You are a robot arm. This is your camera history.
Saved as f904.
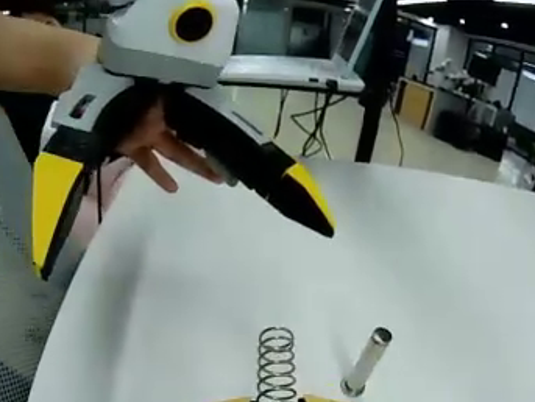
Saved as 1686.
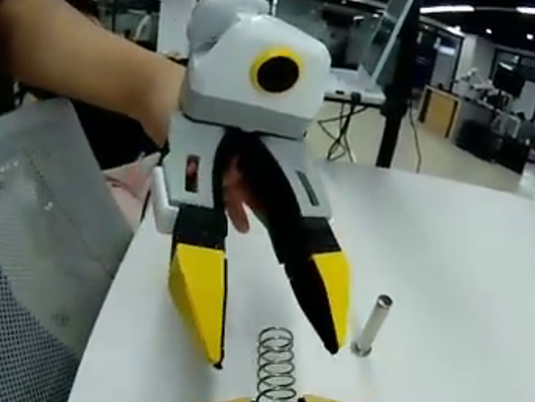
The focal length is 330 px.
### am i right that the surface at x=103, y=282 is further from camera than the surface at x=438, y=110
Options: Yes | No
No

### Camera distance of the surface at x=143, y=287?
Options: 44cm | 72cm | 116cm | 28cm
28cm

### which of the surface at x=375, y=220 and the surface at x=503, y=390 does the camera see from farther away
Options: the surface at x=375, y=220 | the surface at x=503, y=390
the surface at x=375, y=220

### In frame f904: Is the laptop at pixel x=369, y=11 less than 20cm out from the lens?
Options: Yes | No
No

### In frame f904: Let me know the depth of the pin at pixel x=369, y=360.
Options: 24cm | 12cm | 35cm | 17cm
17cm

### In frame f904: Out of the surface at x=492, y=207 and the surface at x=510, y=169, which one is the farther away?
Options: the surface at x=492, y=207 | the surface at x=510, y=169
the surface at x=510, y=169

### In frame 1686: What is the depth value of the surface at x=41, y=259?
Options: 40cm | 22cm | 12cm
22cm

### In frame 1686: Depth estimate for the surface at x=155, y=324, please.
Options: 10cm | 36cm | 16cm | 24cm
24cm

